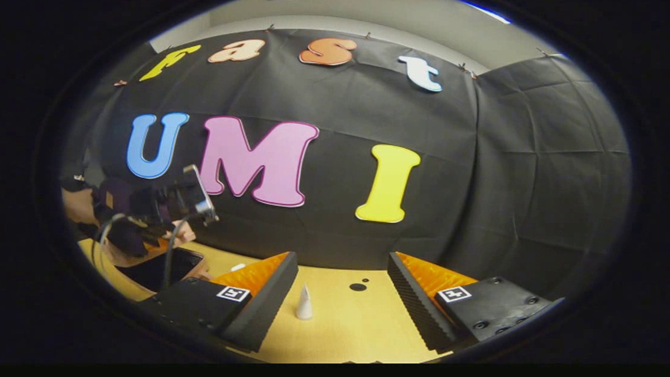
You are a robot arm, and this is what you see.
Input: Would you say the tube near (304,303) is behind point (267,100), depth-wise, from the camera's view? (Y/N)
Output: N
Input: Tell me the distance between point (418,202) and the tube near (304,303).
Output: 49.0 centimeters
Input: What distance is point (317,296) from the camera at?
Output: 45.9 centimeters
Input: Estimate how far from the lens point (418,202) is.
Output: 56.6 centimeters
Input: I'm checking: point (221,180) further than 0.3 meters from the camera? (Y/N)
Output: Y
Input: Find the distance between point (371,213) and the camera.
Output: 55.5 centimeters
